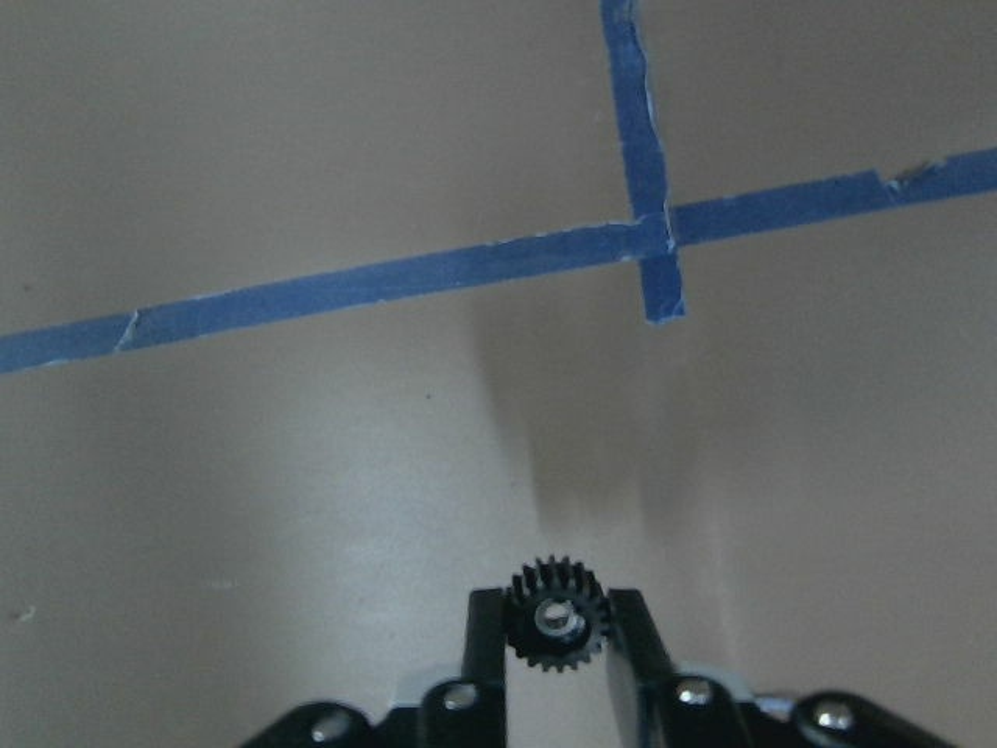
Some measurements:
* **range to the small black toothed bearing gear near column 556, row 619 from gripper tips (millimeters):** 16
